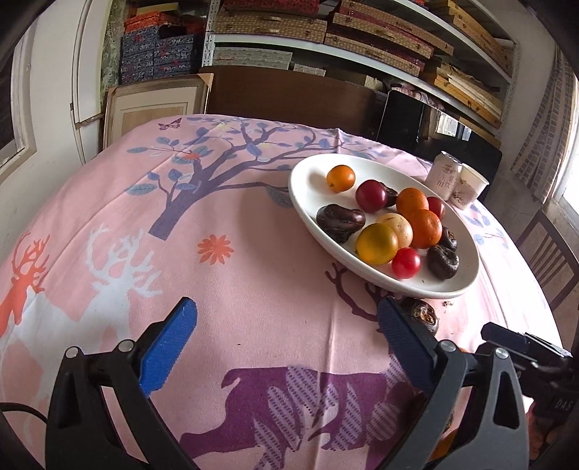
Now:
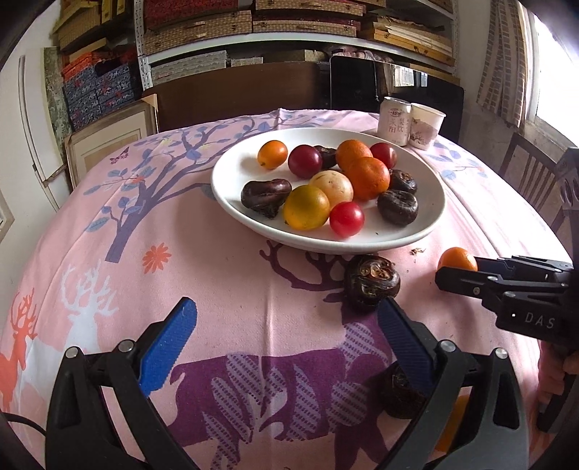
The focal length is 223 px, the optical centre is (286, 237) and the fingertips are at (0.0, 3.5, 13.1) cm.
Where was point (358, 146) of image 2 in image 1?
[421, 197]
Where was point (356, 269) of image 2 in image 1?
[410, 310]
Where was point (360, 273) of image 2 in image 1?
[413, 314]
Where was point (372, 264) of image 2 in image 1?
[422, 308]
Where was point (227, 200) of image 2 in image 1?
[308, 215]
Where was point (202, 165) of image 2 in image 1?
[264, 163]
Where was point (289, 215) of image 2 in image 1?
[364, 247]
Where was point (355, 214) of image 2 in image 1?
[415, 260]
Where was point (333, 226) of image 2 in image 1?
[394, 265]
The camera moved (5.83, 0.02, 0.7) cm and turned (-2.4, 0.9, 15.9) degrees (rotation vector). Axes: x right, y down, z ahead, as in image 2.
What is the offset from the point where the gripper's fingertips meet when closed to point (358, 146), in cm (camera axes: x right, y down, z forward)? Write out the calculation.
Same point in image 1: (421, 197)
Lens distortion: too large to triangulate
Depth ≈ 22.5 cm
Right of the camera ≈ 8.1 cm
Down from the camera ≈ -10.2 cm
Offset = (right, down, depth) − fingertips = (8.1, -10.2, 22.5) − (0.0, 3.5, 13.1) = (8.1, -13.7, 9.4) cm
Between the fingers? no
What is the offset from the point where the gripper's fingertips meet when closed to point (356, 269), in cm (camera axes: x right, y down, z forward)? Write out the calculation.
Same point in image 1: (410, 310)
Lens distortion: too large to triangulate
Depth ≈ 14.4 cm
Right of the camera ≈ 4.7 cm
Down from the camera ≈ 2.1 cm
Offset = (right, down, depth) − fingertips = (4.7, 2.1, 14.4) − (0.0, 3.5, 13.1) = (4.7, -1.4, 1.3) cm
Between the fingers? no
